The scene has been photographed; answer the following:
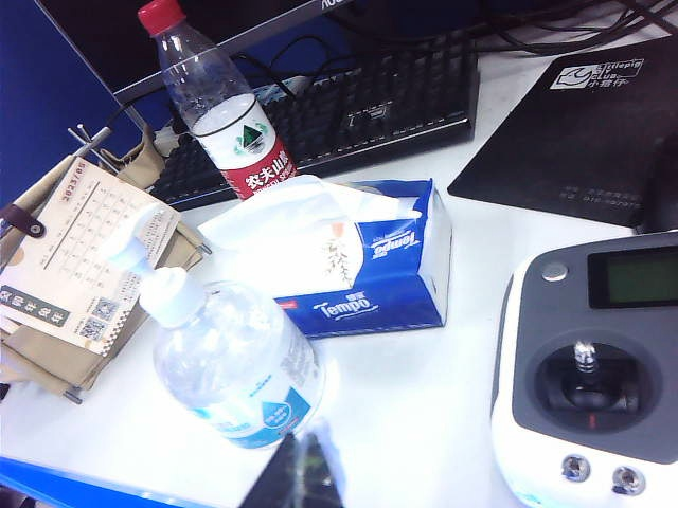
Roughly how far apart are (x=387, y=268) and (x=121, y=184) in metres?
0.322

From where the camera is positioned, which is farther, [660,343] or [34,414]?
[34,414]

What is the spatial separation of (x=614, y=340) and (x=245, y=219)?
0.238m

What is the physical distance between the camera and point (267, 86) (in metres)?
0.729

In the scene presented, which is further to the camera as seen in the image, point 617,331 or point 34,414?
point 34,414

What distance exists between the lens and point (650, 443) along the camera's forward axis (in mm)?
176

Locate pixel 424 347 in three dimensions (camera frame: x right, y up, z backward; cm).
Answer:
(5.3, -6.4, -32.2)

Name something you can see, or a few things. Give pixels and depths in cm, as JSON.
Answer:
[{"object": "tissue", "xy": [287, 218], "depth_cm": 34.5}, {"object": "white-and-grey controller", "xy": [593, 359], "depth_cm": 21.3}]

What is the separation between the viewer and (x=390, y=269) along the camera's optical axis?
0.988ft

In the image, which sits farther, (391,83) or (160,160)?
(160,160)

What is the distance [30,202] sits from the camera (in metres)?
0.448

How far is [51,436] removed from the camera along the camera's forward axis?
43.1cm

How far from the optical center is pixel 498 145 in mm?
435

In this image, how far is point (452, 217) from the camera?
39.8 cm

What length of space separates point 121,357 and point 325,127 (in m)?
0.311

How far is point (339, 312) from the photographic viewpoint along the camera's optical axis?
1.090 feet

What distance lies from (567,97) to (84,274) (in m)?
0.476

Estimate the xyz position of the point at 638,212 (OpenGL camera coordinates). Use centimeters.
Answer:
(19.3, 2.7, -31.9)
